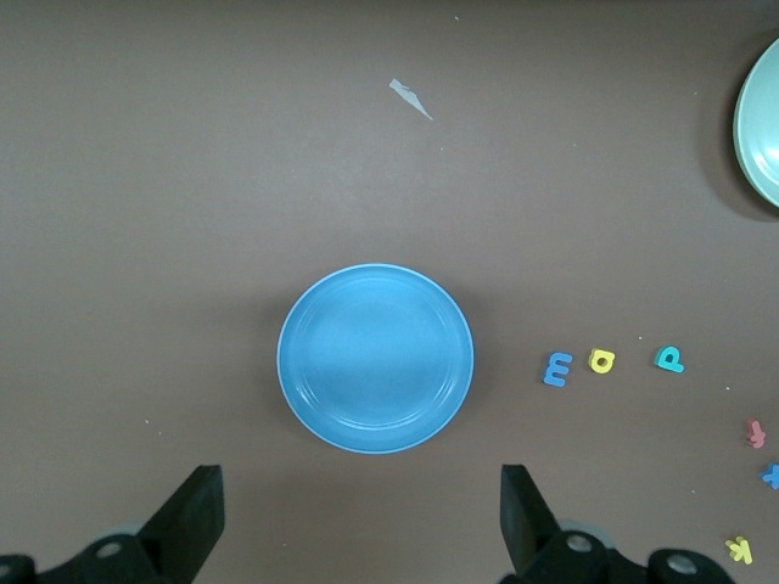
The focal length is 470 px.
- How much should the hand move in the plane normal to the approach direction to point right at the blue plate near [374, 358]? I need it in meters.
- 0.010 m left; 0.030 m down.
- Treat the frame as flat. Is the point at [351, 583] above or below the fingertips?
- Below.
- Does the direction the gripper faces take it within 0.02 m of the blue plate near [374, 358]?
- No.
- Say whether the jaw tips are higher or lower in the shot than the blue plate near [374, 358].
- Lower.
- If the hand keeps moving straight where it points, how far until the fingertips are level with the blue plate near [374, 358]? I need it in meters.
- Approximately 0.328 m.
